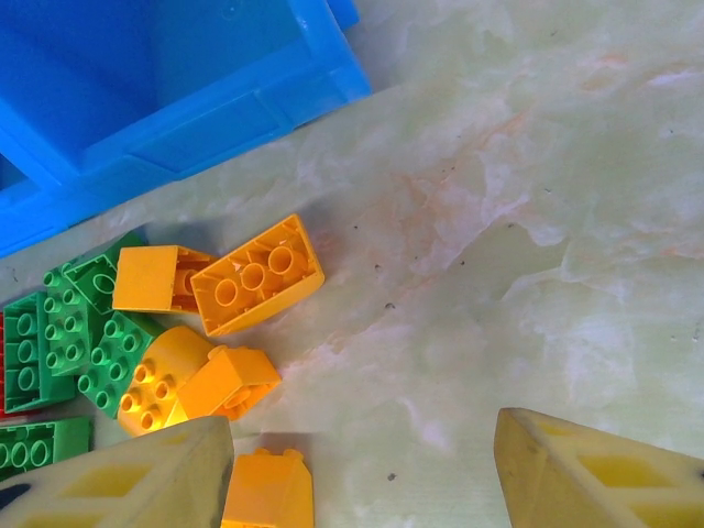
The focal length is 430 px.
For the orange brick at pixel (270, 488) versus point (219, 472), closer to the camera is point (219, 472).
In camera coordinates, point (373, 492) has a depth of 7.1 inches.
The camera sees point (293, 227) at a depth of 7.8 inches.
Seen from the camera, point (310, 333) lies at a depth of 8.1 inches.
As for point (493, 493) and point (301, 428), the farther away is point (301, 428).
